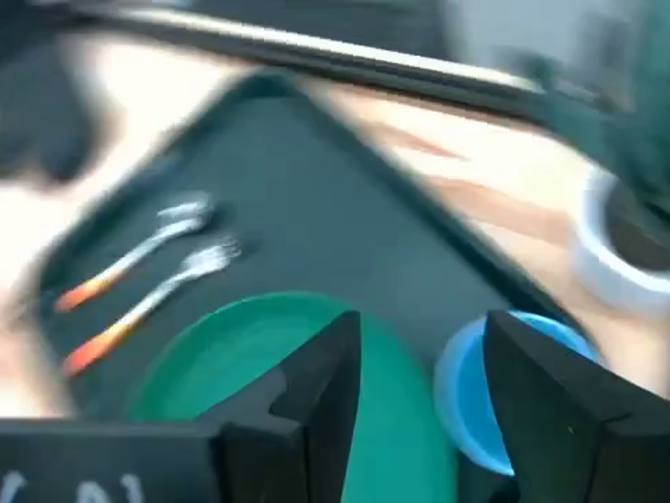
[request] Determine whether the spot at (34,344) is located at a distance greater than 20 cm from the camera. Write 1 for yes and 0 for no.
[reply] 1
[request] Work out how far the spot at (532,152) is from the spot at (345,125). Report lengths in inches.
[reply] approximately 6.9 in
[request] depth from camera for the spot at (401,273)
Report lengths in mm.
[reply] approximately 365 mm
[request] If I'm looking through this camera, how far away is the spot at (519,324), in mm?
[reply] approximately 89 mm
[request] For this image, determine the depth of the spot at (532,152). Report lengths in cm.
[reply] approximately 36.2 cm
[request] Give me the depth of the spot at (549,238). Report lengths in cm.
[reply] approximately 33.4 cm
